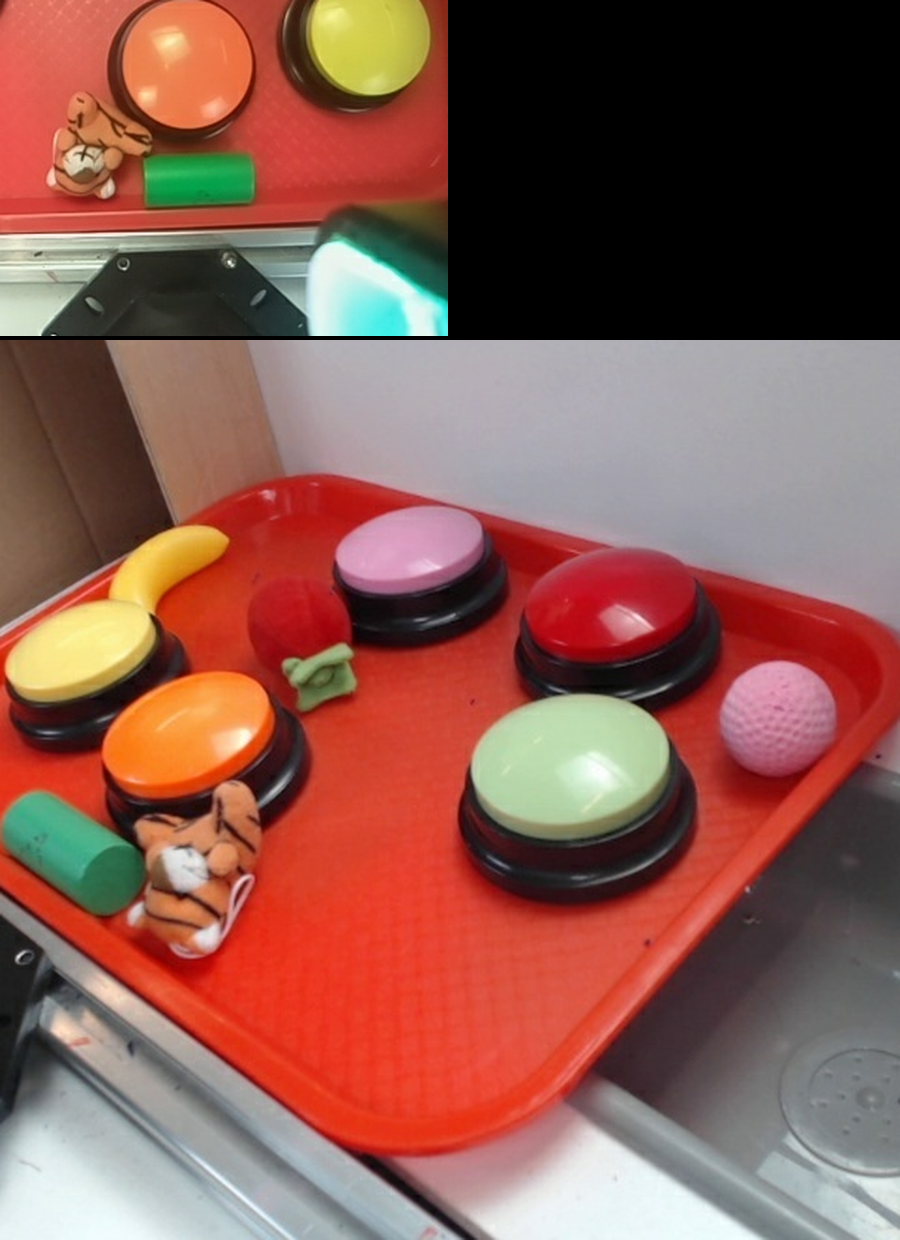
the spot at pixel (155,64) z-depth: 0.266 meters
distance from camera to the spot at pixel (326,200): 0.311 meters
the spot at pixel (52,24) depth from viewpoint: 0.282 meters
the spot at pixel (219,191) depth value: 0.283 meters
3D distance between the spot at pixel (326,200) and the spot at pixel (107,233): 0.133 meters
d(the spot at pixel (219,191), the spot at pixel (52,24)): 0.143 meters
